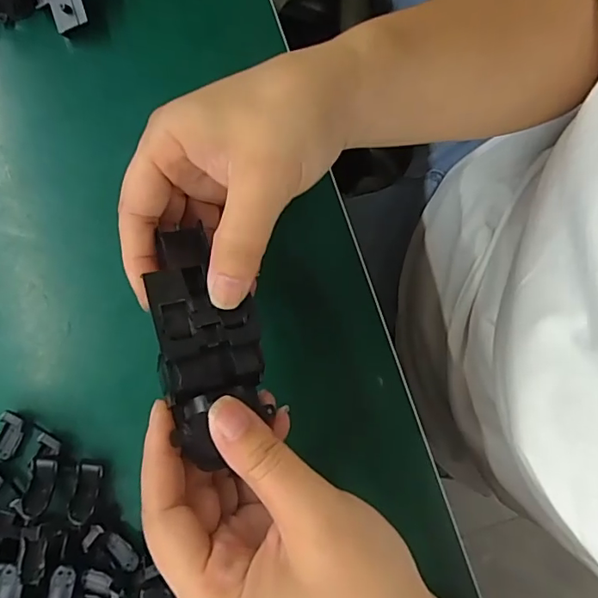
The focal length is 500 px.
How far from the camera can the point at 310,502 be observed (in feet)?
0.592

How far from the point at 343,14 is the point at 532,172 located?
1.469 ft

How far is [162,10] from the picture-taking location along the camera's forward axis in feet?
0.968

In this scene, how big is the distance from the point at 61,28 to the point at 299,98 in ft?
0.619

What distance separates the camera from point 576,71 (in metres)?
0.284

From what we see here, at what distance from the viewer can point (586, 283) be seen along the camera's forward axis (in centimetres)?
23.2

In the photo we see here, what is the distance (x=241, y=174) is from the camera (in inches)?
7.29

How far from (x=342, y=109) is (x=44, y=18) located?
0.211 meters

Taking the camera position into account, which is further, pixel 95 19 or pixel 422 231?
pixel 422 231

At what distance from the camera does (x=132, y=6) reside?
11.49 inches

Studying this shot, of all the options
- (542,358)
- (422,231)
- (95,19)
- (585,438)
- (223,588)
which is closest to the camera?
(223,588)

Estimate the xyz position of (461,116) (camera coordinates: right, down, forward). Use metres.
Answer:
(0.086, -0.098, 0.270)

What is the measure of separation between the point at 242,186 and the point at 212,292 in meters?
0.046

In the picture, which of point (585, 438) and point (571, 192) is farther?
point (571, 192)

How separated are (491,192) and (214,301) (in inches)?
10.02

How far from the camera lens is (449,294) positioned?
37.4 cm

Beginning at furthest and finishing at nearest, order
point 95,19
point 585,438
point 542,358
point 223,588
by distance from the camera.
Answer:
point 95,19 > point 542,358 > point 585,438 > point 223,588

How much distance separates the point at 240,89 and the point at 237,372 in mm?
114

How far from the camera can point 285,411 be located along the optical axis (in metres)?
0.225

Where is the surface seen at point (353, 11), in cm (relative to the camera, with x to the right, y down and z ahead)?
(7.2, -39.3, 66.8)

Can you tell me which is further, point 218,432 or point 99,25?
point 99,25

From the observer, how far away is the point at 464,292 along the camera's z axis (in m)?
0.371

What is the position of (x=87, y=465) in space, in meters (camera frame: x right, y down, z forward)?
(-0.109, 0.085, 0.253)
